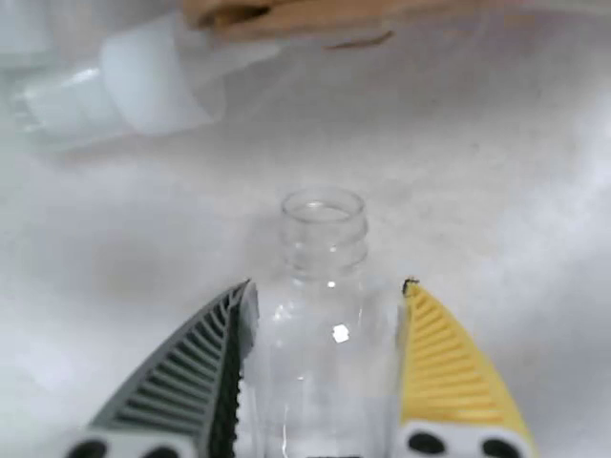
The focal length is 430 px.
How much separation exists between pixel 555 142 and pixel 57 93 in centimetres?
14.3

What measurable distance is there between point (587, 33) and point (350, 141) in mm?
71

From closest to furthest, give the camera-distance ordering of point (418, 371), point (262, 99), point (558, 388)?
point (418, 371), point (262, 99), point (558, 388)

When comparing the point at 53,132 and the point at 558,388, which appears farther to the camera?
the point at 558,388

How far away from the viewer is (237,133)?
0.124 m

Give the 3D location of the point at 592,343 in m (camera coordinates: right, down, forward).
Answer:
(0.105, 0.041, 0.158)

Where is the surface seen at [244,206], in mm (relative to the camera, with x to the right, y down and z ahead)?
(-19, -7, 133)

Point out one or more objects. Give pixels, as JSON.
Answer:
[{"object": "clear bottle", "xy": [325, 239]}]

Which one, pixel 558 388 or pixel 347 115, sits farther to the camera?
pixel 558 388

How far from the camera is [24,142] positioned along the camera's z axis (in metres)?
0.122

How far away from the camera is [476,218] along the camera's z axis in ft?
0.452

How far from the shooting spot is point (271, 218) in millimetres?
134

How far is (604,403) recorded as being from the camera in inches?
6.68

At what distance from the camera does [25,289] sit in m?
0.140

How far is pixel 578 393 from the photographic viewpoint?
168mm

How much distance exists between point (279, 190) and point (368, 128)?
0.032 m

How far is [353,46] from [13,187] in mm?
106

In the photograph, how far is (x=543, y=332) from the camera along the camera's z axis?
0.156 metres
